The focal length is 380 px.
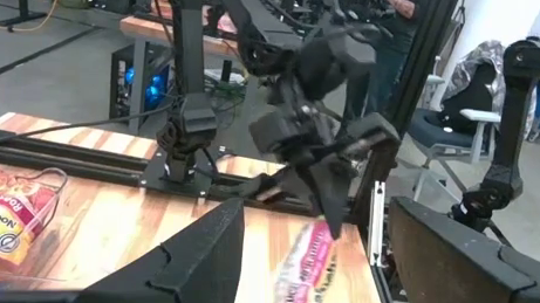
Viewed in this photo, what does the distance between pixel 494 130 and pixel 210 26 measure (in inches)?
69.42

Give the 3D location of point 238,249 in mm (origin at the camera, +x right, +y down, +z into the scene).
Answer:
(-8, 24, 95)

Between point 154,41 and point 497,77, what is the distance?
2.083 meters

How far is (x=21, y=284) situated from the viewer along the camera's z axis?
1.585ft

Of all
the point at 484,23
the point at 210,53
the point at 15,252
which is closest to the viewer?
the point at 15,252

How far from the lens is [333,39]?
0.394 metres

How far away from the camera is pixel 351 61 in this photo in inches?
15.43

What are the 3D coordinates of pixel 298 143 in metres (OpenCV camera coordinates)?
(0.029, -0.008, 0.390)

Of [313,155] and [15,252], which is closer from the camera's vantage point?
[313,155]

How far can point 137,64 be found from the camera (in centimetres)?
192.6

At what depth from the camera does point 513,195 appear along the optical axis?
2.310 feet

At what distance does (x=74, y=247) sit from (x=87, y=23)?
469.7 centimetres

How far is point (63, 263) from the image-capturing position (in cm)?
53.3

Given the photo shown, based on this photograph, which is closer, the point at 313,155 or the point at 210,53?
the point at 313,155

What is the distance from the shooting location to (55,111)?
2606 mm

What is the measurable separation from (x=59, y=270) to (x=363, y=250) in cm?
48.7

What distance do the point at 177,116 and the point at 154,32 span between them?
136.2 centimetres

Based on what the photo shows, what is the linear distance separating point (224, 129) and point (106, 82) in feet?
3.798

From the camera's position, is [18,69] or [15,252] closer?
[15,252]

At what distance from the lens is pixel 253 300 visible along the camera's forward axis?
54.5cm

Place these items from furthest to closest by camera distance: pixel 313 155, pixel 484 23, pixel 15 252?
pixel 484 23 > pixel 15 252 > pixel 313 155

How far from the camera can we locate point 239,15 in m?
0.494

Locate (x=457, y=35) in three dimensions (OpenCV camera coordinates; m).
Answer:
(1.875, -1.160, 3.683)
